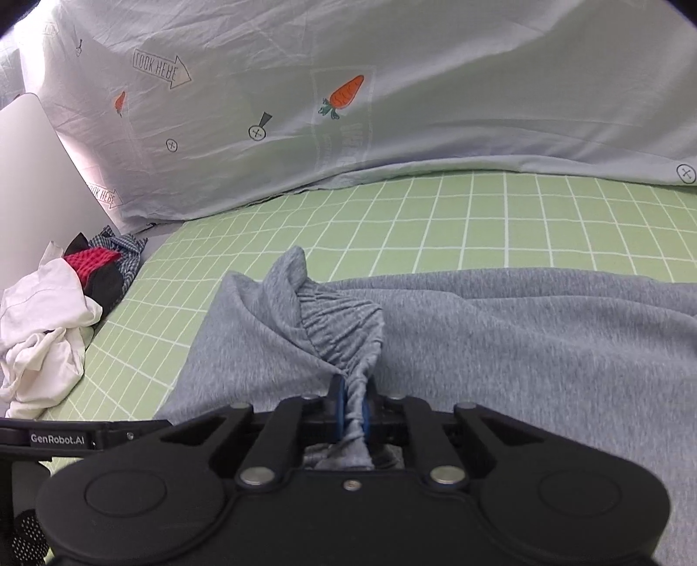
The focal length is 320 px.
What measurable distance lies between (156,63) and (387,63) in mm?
353

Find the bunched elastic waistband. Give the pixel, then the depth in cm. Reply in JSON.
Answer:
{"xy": [344, 322], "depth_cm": 16.5}

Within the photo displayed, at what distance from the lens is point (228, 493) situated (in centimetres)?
5.0

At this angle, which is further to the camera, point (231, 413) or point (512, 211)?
point (512, 211)

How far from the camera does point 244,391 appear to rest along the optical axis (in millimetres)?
150

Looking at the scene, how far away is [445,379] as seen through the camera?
0.178 metres

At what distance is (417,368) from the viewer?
189 mm

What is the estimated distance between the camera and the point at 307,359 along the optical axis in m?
0.148

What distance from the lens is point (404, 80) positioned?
0.308 meters

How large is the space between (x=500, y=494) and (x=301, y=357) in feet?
0.374

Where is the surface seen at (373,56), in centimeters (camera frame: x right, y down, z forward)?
(1.9, -28.2, 29.4)

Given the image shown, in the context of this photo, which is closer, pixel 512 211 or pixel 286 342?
pixel 286 342

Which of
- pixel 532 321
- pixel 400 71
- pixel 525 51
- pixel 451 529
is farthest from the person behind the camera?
pixel 400 71

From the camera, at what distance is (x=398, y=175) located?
0.391 metres

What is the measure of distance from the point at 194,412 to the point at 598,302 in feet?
0.799

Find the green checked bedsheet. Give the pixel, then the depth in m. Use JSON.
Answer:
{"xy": [479, 218], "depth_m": 0.287}

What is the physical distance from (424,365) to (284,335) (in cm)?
8.3

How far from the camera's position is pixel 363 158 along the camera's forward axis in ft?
1.304

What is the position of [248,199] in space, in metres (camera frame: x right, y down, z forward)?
(-0.174, -0.169, 0.491)
